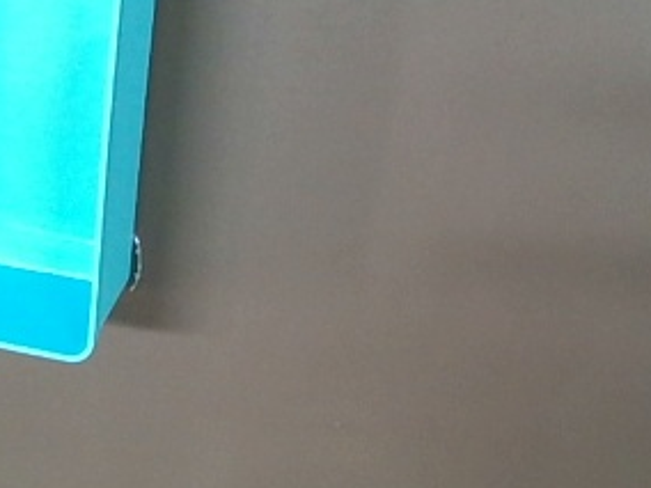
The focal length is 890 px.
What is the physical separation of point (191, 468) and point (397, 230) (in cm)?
24.2

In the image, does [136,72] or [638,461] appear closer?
[136,72]

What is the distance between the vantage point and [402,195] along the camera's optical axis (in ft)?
1.928

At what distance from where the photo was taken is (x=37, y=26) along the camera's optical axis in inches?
22.70

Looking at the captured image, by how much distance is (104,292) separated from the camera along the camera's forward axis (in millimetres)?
553

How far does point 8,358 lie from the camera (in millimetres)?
652

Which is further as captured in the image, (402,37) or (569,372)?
(569,372)

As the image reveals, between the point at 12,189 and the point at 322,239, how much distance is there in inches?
8.47

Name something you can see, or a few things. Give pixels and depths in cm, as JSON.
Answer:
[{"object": "bin", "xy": [118, 28], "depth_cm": 49.0}]

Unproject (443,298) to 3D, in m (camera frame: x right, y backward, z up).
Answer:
(0.081, -0.607, -0.038)

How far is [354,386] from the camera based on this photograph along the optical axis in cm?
63.4

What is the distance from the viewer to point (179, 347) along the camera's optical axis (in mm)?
636

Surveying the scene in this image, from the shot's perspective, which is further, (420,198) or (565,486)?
(565,486)

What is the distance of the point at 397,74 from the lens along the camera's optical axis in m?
0.563

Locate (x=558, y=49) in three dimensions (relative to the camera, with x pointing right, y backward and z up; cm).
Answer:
(14.5, -55.0, 12.1)

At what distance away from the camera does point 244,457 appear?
2.165ft

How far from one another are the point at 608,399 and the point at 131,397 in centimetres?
34.2

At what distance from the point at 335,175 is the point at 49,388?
26.8 centimetres
